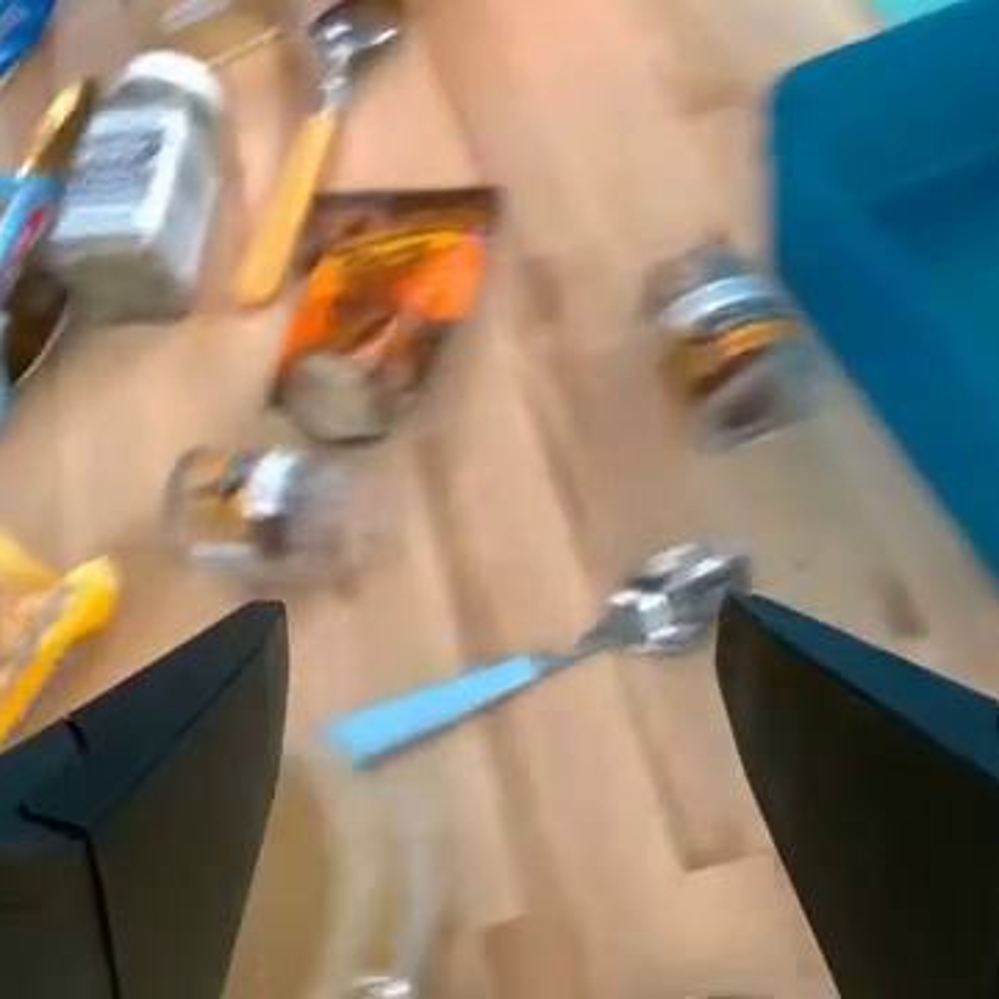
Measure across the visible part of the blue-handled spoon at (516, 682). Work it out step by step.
Physical size: about 12.6 cm
Edge pixels: (356, 765), (746, 565)
Apparent size = sqrt((746 - 356)^2 + (765 - 565)^2) = 438 px
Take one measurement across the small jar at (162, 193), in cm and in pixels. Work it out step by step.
Physical size: about 5.6 cm
Edge pixels: (69, 170), (214, 207)
Apparent size = sqrt((214 - 69)^2 + (207 - 170)^2) = 150 px
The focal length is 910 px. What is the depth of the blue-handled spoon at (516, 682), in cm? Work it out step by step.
Distance from the camera = focal length * physical size / apparent size = 910 * 12.6 / 438 = 26.2 cm
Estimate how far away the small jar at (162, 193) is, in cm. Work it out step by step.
Distance from the camera = focal length * physical size / apparent size = 910 * 5.6 / 150 = 34.0 cm
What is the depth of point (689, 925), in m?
0.235
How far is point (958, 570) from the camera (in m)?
0.263
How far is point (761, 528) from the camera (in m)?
0.280
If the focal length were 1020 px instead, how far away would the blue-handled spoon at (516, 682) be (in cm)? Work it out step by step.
Distance from the camera = focal length * physical size / apparent size = 1020 * 12.6 / 438 = 29.3 cm
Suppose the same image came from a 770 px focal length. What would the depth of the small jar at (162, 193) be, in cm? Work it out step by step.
Distance from the camera = focal length * physical size / apparent size = 770 * 5.6 / 150 = 28.7 cm
